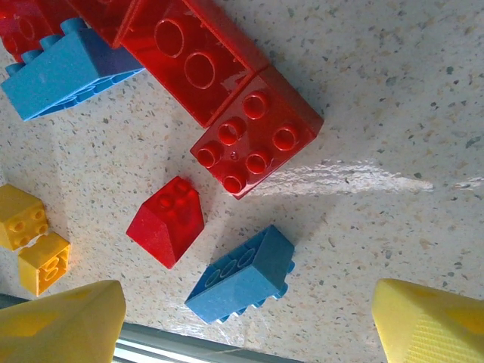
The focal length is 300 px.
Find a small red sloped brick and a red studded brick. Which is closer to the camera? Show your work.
Small red sloped brick: at (166, 219), depth ≈ 14.6 cm
Red studded brick: at (257, 144), depth ≈ 11.7 cm
Compare the depths: 11.7 < 14.6
Answer: red studded brick
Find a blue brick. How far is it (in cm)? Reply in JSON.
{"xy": [242, 276], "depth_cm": 14.1}
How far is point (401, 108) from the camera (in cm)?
11.0
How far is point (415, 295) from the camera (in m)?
0.08
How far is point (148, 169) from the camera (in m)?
0.17
